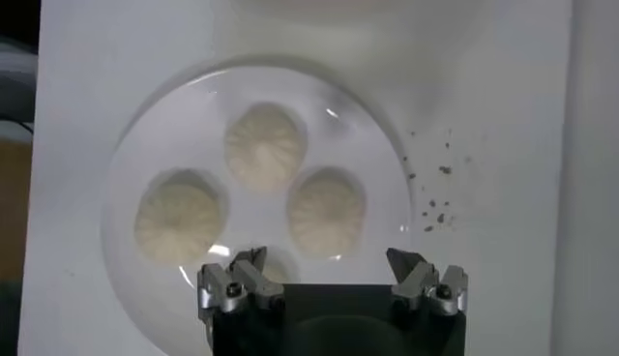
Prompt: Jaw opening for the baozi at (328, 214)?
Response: 0.082 m

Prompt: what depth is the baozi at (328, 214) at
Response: 0.344 m

